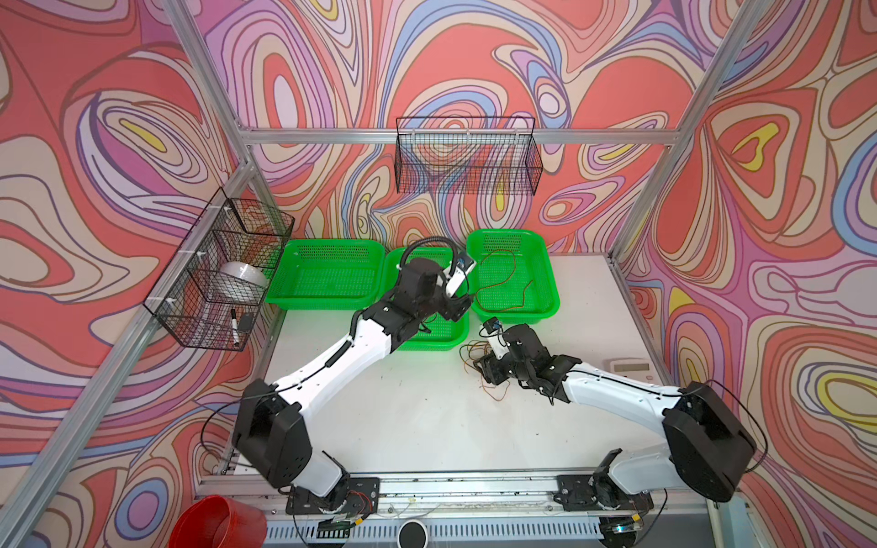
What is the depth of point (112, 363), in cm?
55.2
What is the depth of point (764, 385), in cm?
69.7
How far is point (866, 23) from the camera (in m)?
0.544
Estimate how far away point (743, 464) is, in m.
0.438
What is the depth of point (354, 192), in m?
1.080
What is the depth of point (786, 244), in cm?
65.4
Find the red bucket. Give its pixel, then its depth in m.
(228, 519), 0.594 m
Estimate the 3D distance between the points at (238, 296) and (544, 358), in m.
0.679
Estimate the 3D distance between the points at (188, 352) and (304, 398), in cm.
48.3
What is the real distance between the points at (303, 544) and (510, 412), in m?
0.546
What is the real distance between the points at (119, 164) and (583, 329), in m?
1.154
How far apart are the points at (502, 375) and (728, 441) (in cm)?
41.2
